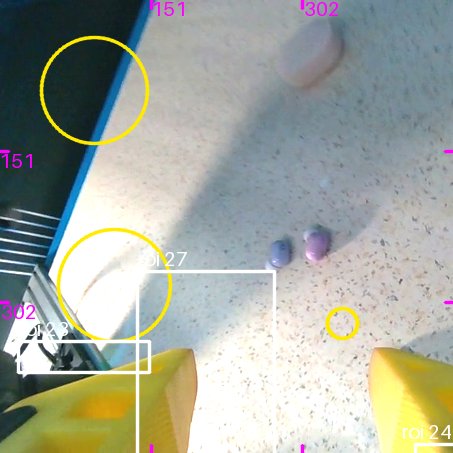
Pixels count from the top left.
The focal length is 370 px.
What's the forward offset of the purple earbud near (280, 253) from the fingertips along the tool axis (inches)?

7.4in

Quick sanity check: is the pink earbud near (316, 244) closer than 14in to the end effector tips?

Yes

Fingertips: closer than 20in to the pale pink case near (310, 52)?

Yes

